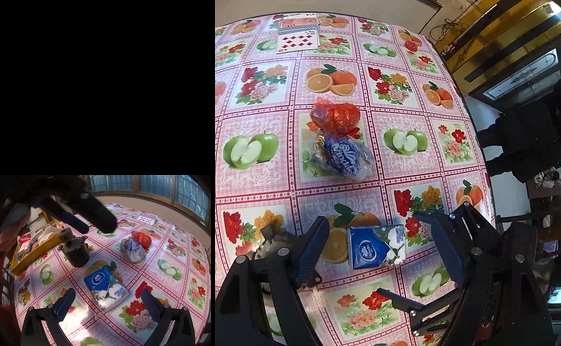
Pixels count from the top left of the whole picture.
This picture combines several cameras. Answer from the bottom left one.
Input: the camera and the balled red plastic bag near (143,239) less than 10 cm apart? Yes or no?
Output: no
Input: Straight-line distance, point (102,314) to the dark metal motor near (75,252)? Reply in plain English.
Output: Measured in 3D, the distance from point (102,314) to the dark metal motor near (75,252) is 134 mm.
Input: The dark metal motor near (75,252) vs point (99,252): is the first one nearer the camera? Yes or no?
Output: yes
